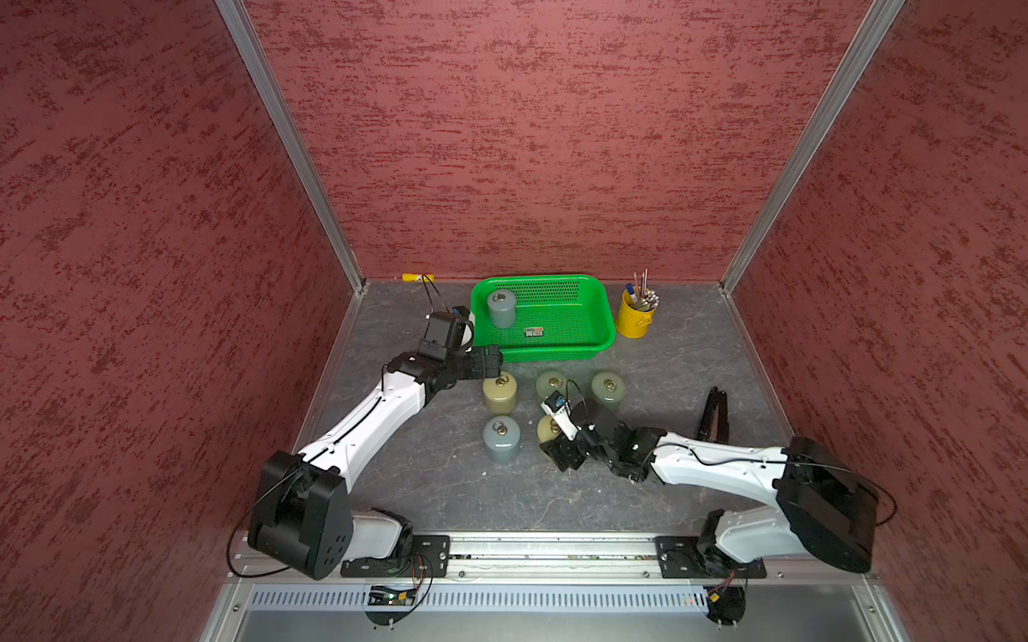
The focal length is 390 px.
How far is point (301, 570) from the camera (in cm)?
41.9
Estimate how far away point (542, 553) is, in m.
0.77
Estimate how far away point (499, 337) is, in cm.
109.2
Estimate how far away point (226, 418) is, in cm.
72.6
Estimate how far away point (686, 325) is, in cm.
113.0
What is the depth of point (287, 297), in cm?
91.5
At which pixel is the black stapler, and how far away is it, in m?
(715, 428), 0.915 m
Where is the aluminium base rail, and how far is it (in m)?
(523, 574), 0.746 m
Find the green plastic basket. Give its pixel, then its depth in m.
(560, 318), 1.144 m
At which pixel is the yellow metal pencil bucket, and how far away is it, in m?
(633, 322), 1.048 m
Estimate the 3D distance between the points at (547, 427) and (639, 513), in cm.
26.0
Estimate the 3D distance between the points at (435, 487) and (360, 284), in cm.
71.7
